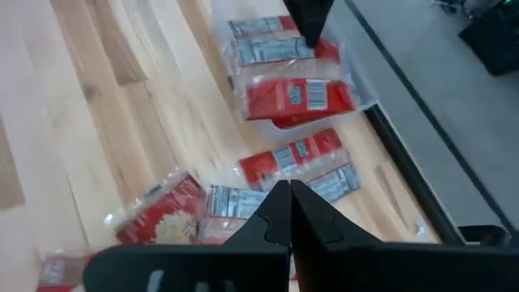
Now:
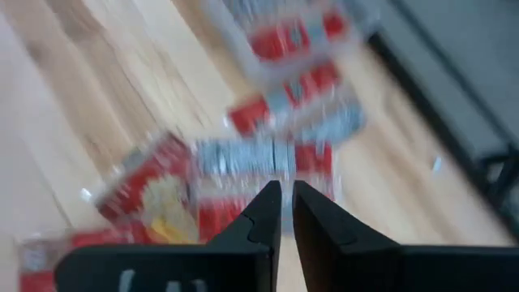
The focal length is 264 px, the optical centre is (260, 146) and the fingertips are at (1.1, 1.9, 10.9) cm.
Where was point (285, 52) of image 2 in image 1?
[295, 119]
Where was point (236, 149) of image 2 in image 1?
[244, 195]
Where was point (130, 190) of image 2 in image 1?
[146, 220]
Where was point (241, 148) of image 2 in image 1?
[247, 196]
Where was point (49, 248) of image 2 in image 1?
[68, 264]
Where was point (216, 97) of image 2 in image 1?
[232, 149]
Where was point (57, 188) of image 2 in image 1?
[84, 210]
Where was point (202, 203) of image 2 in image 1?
[208, 241]
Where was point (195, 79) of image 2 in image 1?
[217, 131]
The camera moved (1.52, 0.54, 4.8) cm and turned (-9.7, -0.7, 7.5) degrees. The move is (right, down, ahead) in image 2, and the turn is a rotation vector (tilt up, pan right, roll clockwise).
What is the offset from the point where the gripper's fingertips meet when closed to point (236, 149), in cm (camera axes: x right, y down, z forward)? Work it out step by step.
In image 1: (244, 195)
Lens distortion: small
Corrected for the turn = (244, 195) rotated by (9.7, 0.7, -7.5) degrees = (251, 151)
Shift in x = 251 - 236 = 15 px
Pixels from centre = 251 - 260 = -9 px
Depth = (focal length · move right - pixels from centre · move ahead) / shift = (264 · 1.52 - (-9) · 4.8) / 15 = (401.28 - (-43.2)) / 15 = 444.48 / 15 = 29.6 cm
Right of the camera = (x - centre x) · depth / focal length = (236 - 260) · 29.6 / 264 = -2.7 cm
Down from the camera = (y - centre y) · depth / focal length = (149 - 146) · 29.6 / 264 = 0.3 cm
Offset = (right, down, depth) - fingertips = (-2.7, 0.3, 29.6) - (1.1, 1.9, 10.9) = (-3.8, -1.6, 18.7) cm
Between the fingers? no
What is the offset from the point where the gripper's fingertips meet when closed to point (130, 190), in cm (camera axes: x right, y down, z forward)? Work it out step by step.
In image 1: (146, 220)
Lens distortion: small
Corrected for the turn = (146, 220) rotated by (9.7, 0.7, -7.5) degrees = (161, 187)
Shift in x = 161 - 130 = 31 px
Pixels from centre = 161 - 260 = -99 px
Depth = (focal length · move right - pixels from centre · move ahead) / shift = (264 · 1.52 - (-99) · 4.8) / 31 = (401.28 - (-475.2)) / 31 = 876.48 / 31 = 28.3 cm
Right of the camera ≈ -14.1 cm
Down from the camera ≈ 4.8 cm
Offset = (right, down, depth) - fingertips = (-14.1, 4.8, 28.3) - (1.1, 1.9, 10.9) = (-15.2, 2.9, 17.4) cm
Between the fingers? no
